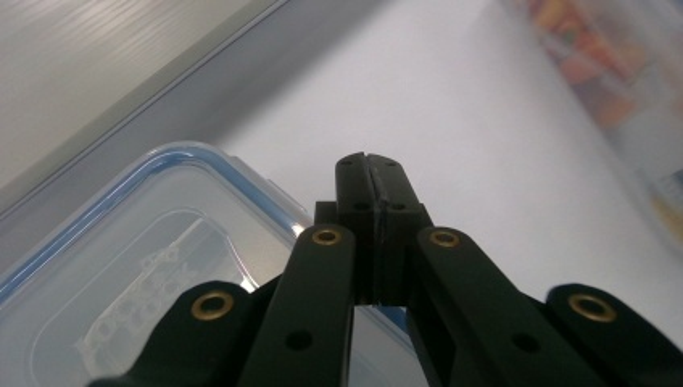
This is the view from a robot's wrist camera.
(1) How far does point x=397, y=291 lie from the point of view of this shot? A rough figure will do. Reply in plain English.
Solution: Maybe 87 mm.
(2) Measure the straight-line distance from point x=62, y=334 to point x=52, y=284. A rough figure will do. Reply in plain English.
Solution: Best guess: 21 mm.
(3) Quick check: how far is point x=651, y=278 from point x=472, y=223? A rough figure will do. Reply in plain English.
Solution: Estimated: 78 mm.
(4) Estimate how far from the lens point x=149, y=316 is. A rough figure will do. Reply in plain English.
Solution: 136 mm, roughly.
(5) which is nearer, point x=62, y=334 or point x=91, y=218
Reply in plain English.
Solution: Point x=62, y=334 is closest.
